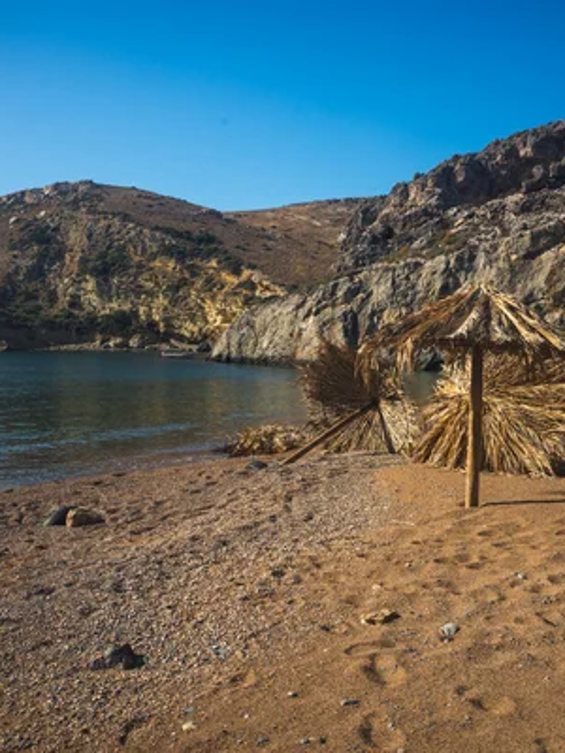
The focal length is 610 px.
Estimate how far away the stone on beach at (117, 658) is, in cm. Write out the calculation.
Endpoints: (90, 663), (145, 662)
Actual size ~ 39.6 cm
Apparent size = sqrt((145 - 90)**2 + (663 - 662)**2) = 55 px
Depth = focal length * actual size / apparent size = 610 * 39.6 / 55 = 439.2 cm
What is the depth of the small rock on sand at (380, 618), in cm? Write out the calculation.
Endpoints: (361, 622), (398, 613)
Actual size ~ 31.1 cm
Apparent size = sqrt((398 - 361)**2 + (622 - 613)**2) = 38 px
Depth = focal length * actual size / apparent size = 610 * 31.1 / 38 = 499.2 cm
